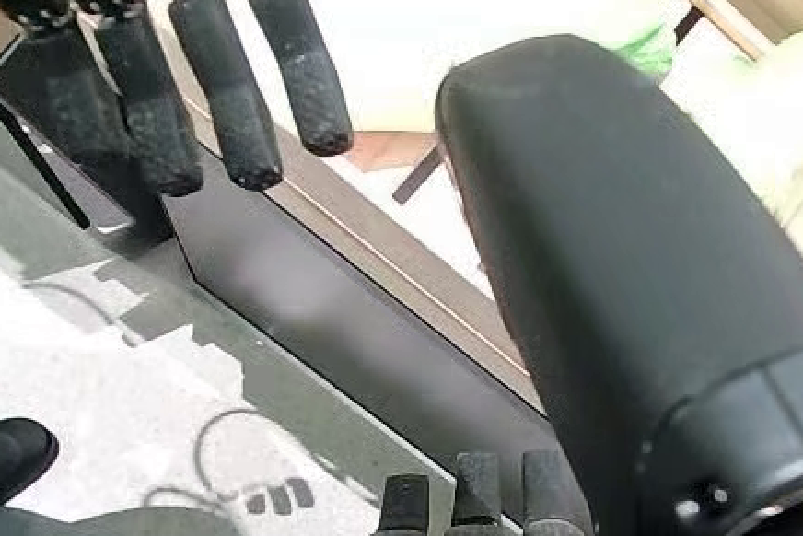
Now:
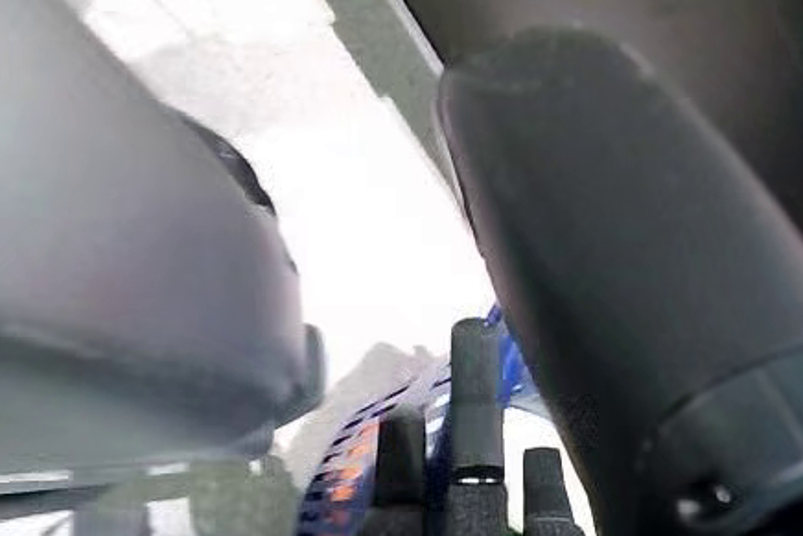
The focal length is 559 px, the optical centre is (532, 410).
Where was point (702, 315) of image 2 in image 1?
on the gripper
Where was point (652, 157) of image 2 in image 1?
moved
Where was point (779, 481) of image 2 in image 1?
on the gripper
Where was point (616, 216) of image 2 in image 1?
moved
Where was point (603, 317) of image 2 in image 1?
on the gripper
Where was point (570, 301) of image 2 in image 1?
on the gripper
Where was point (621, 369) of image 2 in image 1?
on the gripper
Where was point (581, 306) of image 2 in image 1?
on the gripper
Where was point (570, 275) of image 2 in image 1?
on the gripper
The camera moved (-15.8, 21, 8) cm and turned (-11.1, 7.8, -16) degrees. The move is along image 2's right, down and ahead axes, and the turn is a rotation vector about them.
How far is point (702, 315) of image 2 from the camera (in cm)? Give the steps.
In image 1: it moves with the camera, so can't triangulate
Depth ~ 5.7 cm
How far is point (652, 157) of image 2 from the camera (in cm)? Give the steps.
In image 1: it moved, so can't triangulate
Depth ~ 6.7 cm
